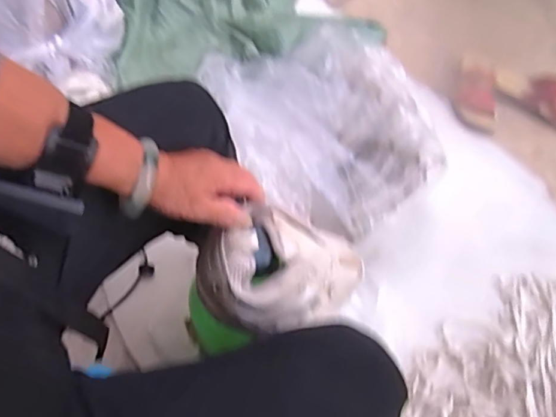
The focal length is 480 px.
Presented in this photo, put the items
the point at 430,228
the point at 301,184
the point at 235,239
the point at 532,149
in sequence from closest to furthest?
1. the point at 235,239
2. the point at 301,184
3. the point at 430,228
4. the point at 532,149

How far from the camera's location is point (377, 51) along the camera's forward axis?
944 millimetres

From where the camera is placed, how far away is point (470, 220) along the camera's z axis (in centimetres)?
89.3

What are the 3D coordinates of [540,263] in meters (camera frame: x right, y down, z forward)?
(0.473, 0.099, 0.865)

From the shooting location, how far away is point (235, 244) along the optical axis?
44.0cm

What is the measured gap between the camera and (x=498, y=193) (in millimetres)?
929

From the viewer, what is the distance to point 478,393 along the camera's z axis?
0.72m

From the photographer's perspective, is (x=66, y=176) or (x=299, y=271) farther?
(x=299, y=271)

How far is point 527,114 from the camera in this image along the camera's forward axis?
106.0 centimetres

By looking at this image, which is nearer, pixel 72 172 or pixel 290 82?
pixel 72 172

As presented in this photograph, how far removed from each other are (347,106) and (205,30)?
48.6 cm

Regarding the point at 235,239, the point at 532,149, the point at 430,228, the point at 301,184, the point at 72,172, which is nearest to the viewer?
the point at 72,172

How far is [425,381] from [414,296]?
0.14 m

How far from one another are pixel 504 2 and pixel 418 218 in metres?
0.82

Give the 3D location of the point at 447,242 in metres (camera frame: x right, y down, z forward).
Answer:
(0.307, 0.063, 0.871)

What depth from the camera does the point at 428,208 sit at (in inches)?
35.38

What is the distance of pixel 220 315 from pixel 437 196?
0.58m

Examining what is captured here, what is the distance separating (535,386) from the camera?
0.72 metres

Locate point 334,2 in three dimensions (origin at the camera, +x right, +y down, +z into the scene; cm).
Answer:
(14.6, -54.0, 125.4)

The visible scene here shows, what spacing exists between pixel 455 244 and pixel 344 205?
23.5cm

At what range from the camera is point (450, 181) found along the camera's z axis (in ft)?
3.03

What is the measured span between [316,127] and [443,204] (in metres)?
0.30
